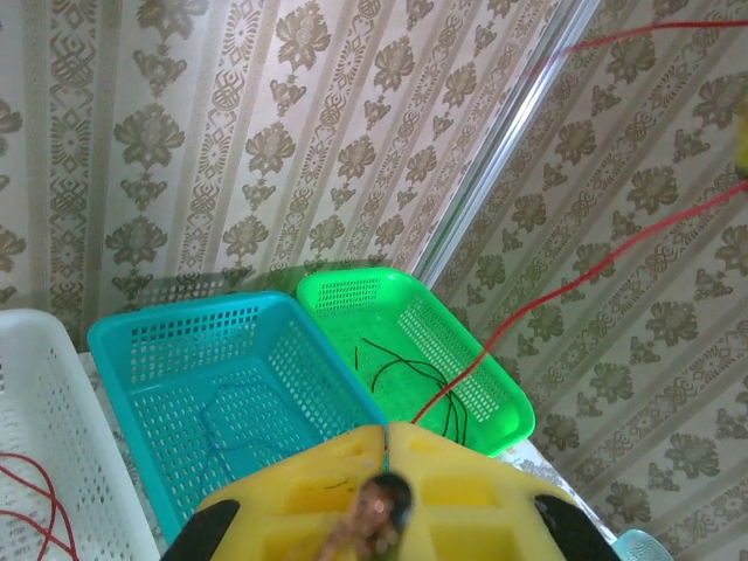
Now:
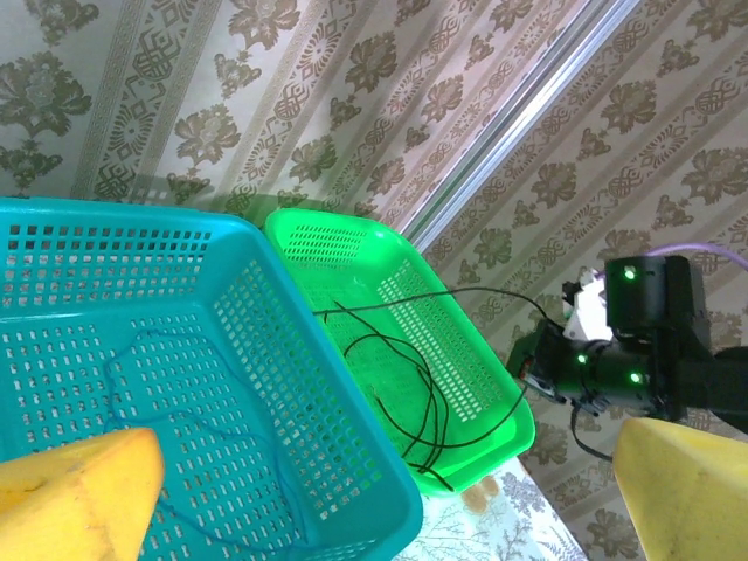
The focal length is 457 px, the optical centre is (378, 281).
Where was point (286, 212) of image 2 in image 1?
[312, 276]
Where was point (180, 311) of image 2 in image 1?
[245, 366]
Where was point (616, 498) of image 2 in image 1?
[625, 470]
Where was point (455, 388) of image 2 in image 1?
[470, 395]
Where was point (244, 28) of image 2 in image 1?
[259, 165]
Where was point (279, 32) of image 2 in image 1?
[283, 160]
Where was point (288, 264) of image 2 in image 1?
[317, 318]
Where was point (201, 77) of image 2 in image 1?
[235, 202]
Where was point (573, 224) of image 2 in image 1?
[549, 244]
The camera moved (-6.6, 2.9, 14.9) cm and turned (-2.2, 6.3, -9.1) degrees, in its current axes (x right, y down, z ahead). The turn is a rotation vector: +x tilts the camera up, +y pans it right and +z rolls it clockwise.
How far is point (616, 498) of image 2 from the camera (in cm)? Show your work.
Match in image 1: (625, 470)
Lens distortion: small
Corrected for the turn = (625, 470) rotated by (2.2, -6.3, 9.1) degrees = (532, 472)
Shift in x = 532 - 616 = -84 px
Pixels from centre = 532 - 378 = 154 px
Depth = (focal length * move right - pixels from centre * move ahead) / shift = (457 * (-6.6) - 154 * 14.9) / (-84) = (-3016.2 - 2294.6) / (-84) = -5310.8 / (-84) = 63.2 cm
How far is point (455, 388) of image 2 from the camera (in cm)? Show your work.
Match in image 1: (470, 395)
Lens distortion: small
Corrected for the turn = (470, 395) rotated by (2.2, -6.3, 9.1) degrees = (401, 384)
Shift in x = 401 - 455 = -54 px
Pixels from centre = 401 - 378 = 23 px
Depth = (focal length * move right - pixels from centre * move ahead) / shift = (457 * (-6.6) - 23 * 14.9) / (-54) = (-3016.2 - 342.7) / (-54) = -3358.9 / (-54) = 62.2 cm
